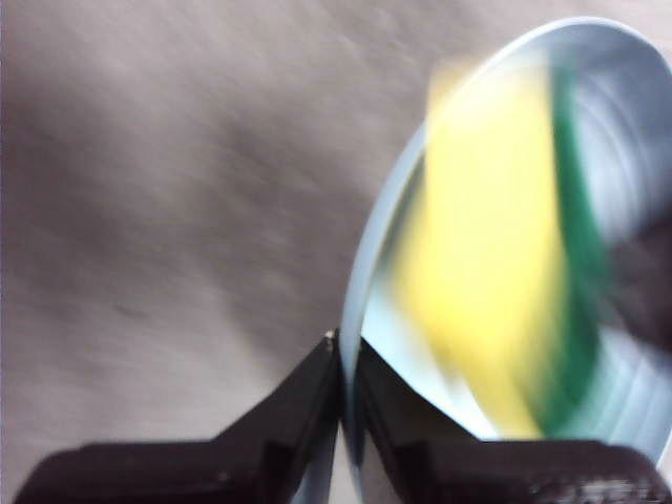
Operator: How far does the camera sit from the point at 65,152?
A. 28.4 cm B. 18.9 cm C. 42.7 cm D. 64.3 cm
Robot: B
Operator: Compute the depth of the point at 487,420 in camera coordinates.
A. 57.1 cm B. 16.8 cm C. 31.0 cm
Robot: B
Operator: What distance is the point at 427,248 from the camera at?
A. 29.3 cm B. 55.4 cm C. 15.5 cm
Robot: C
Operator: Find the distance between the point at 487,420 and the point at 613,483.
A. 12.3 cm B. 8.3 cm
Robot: A
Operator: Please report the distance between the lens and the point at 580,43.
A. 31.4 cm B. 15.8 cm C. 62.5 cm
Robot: B
